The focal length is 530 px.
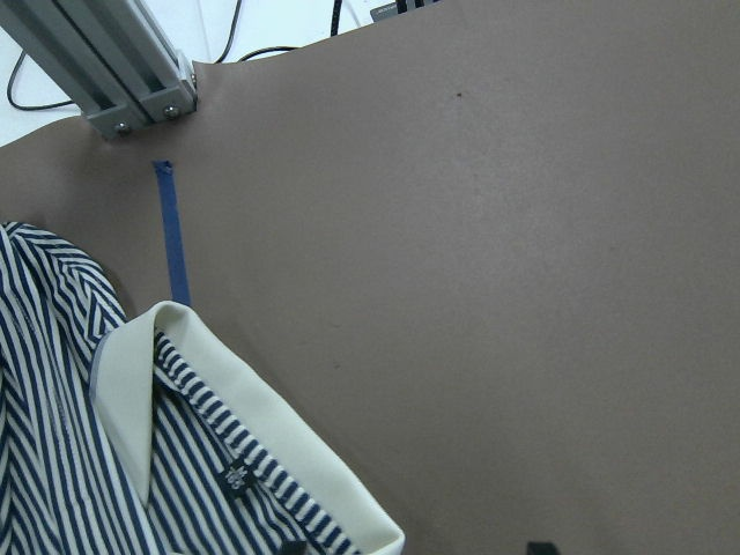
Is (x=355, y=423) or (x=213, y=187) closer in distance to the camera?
(x=355, y=423)

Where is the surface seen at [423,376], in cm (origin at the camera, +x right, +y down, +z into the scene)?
(2.5, 4.9, 26.1)

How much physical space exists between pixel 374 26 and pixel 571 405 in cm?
26.5

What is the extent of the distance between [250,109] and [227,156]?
3.6cm

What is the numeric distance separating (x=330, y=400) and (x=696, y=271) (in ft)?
0.623

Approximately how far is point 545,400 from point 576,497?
0.042 metres

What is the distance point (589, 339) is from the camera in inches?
10.06

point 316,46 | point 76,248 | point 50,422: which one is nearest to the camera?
point 50,422

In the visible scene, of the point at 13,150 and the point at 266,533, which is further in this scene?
the point at 13,150

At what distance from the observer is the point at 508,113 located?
1.021 feet

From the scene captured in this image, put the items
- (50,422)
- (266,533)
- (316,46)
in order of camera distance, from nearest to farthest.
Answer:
(266,533) < (50,422) < (316,46)

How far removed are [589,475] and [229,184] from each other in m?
0.246

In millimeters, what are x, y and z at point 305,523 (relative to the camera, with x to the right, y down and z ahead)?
(-29, 110, 238)

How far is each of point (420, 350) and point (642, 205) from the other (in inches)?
5.45

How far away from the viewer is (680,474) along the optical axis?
228 mm

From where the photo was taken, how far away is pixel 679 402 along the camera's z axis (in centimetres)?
23.9

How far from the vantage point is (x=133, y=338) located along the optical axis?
272 mm

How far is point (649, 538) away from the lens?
22.1 centimetres

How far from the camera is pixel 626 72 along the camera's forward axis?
12.21 inches

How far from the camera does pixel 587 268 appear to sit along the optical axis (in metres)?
0.269

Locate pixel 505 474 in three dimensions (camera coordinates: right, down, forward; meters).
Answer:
(0.060, 0.089, 0.239)

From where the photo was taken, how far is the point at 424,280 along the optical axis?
0.917 feet

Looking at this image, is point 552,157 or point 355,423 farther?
point 552,157
